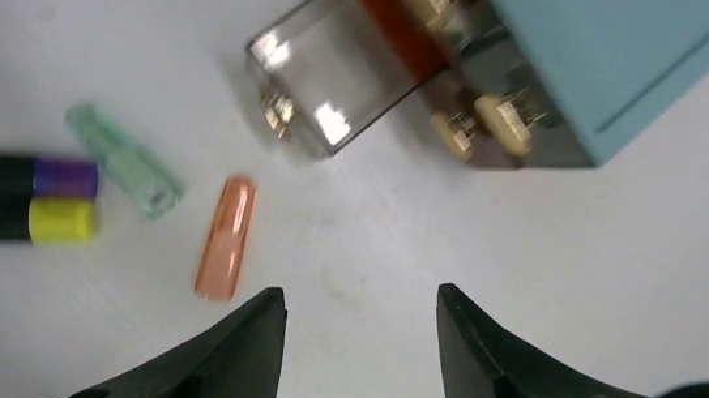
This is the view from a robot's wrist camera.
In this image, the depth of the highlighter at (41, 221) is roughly 31.3 cm.
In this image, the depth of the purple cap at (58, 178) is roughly 31.3 cm.
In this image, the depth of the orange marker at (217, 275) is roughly 34.6 cm.
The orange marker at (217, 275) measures 2.3 cm across.
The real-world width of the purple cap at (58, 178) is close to 2.2 cm.
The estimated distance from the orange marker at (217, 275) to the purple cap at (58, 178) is 11.3 cm.
